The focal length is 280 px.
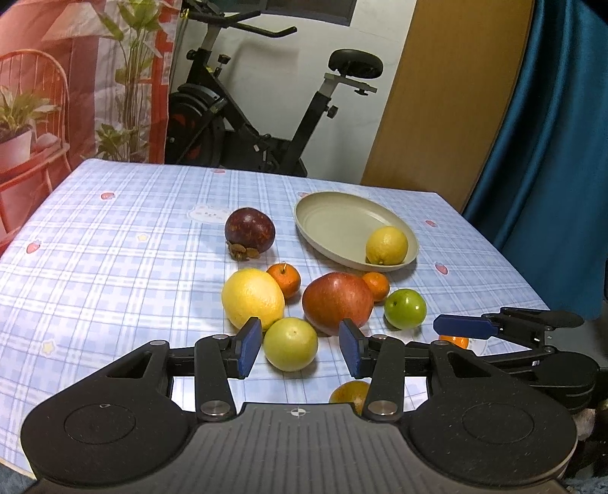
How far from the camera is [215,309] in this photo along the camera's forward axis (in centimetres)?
27.3

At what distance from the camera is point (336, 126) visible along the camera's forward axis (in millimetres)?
1271

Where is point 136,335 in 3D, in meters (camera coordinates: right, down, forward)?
(-0.149, 0.073, 0.224)

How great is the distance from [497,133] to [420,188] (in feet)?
0.944

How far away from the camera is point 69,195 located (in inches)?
14.35

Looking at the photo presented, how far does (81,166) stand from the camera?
1.485ft

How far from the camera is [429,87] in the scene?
22.51 inches

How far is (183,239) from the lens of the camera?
13.56 inches

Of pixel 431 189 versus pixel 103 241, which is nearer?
pixel 103 241

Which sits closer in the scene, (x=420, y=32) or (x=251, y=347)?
(x=251, y=347)

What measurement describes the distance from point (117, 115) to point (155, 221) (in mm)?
769

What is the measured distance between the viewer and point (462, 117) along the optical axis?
0.583m

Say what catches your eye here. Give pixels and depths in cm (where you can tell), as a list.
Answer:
- black exercise bike (233, 115): 108.2 cm
- pale green fruit (291, 344): 21.6 cm
- dark purple mangosteen (250, 230): 30.9 cm
- worktop (114, 243): 30.8 cm
- blue curtain (551, 133)

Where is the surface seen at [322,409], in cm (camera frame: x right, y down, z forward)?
(0.5, 3.5, 5.8)

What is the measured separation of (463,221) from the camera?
1.996 feet

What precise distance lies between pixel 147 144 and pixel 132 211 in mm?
843

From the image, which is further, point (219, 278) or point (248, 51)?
point (248, 51)

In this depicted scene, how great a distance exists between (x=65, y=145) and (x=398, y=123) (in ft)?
3.266
